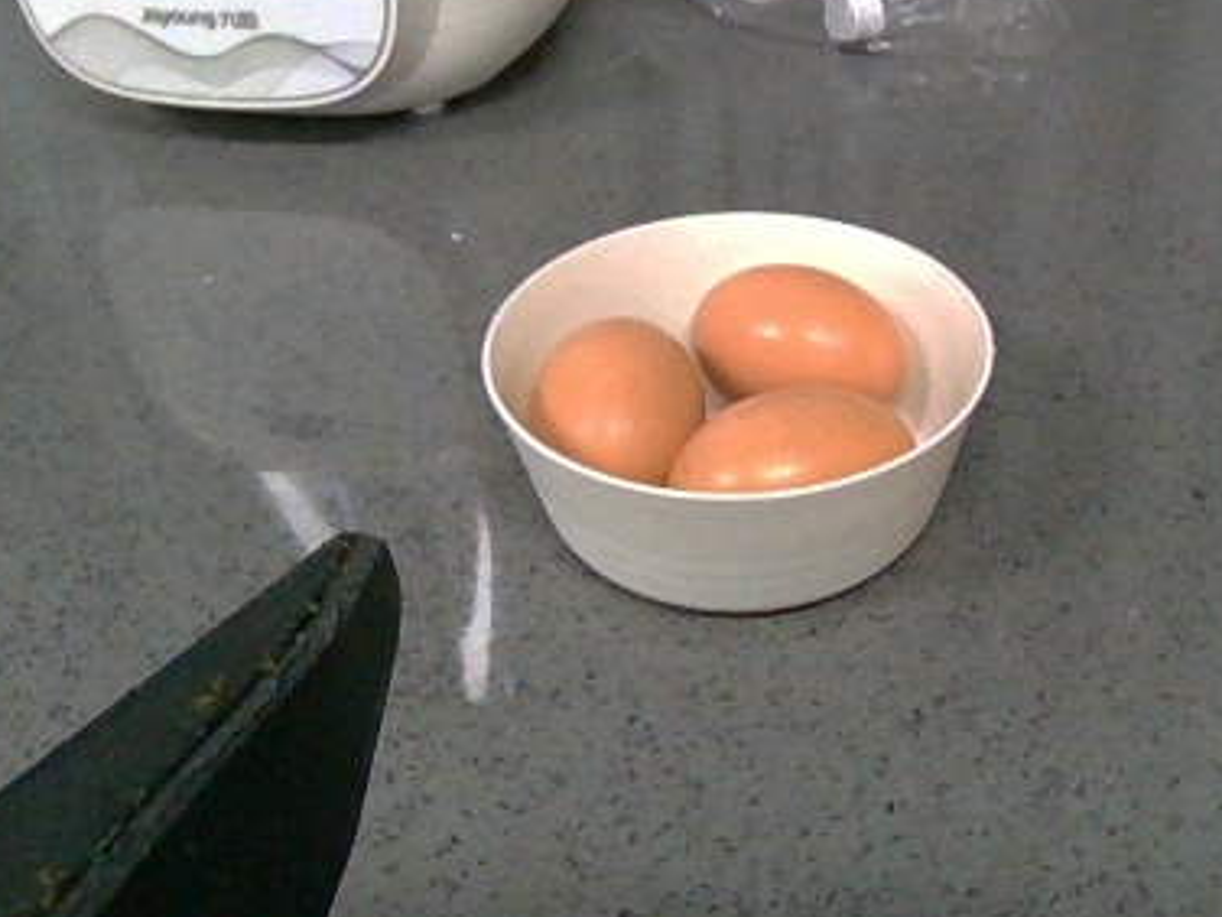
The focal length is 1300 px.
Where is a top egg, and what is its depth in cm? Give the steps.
Pixel: (778, 326)
Edges: (693, 330), (901, 334)
Span in pixels = sqrt((901 - 693)**2 + (334 - 330)**2) = 208 px
Physical span ~ 5.3 cm
Distance = focal length * physical span / span in pixels = 1300 * 5.3 / 208 = 33.1 cm
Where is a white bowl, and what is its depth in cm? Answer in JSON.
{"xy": [677, 547], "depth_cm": 26.9}
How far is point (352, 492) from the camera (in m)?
0.328
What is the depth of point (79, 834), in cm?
6.7
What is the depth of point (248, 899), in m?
0.079
